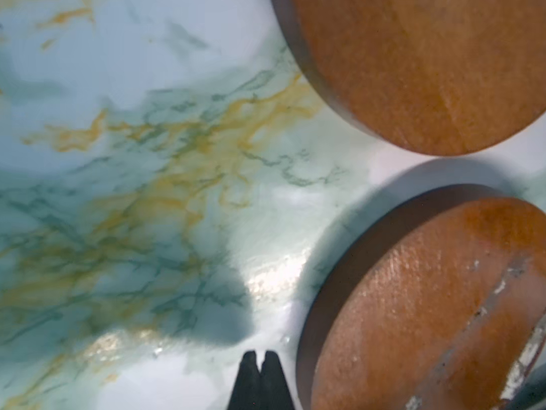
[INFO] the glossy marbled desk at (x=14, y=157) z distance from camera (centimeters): 6.7
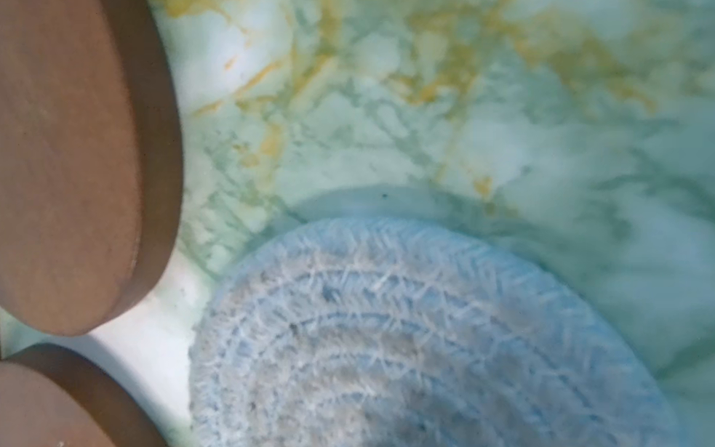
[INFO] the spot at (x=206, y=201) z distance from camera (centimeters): 11.0
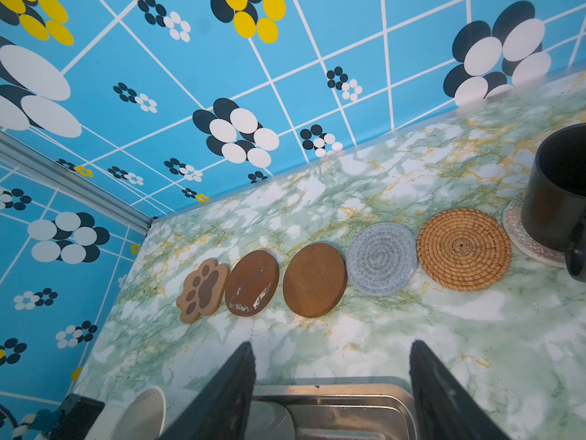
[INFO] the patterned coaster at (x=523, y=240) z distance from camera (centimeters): 24.9
